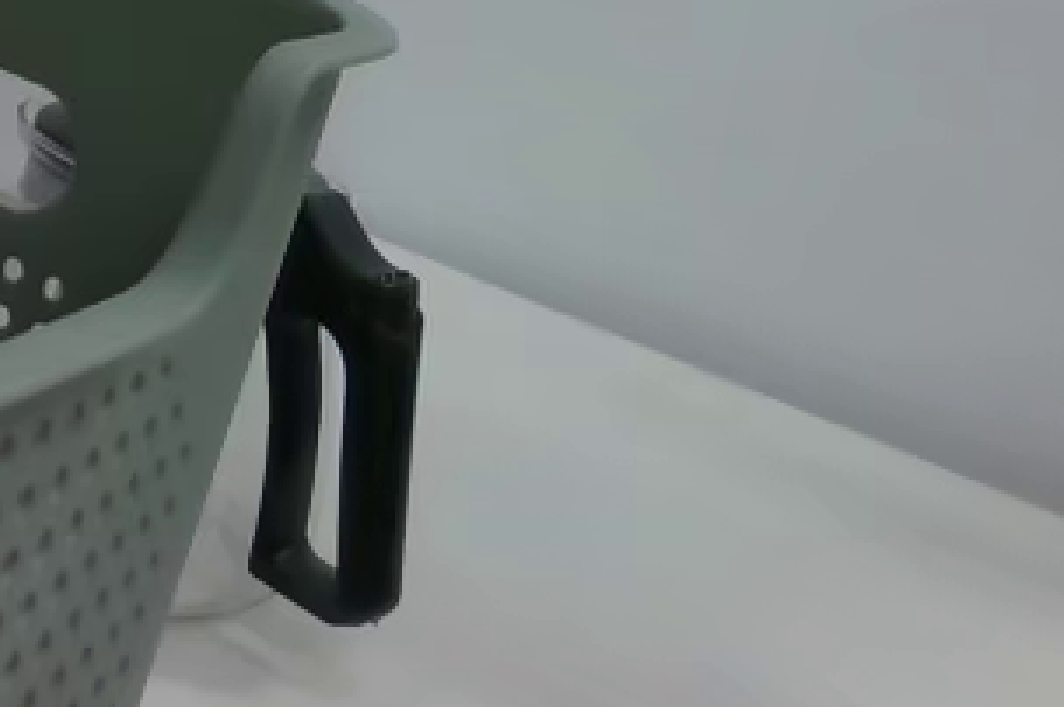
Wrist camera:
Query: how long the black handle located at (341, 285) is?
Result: 105 mm
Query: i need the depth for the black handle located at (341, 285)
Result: 534 mm
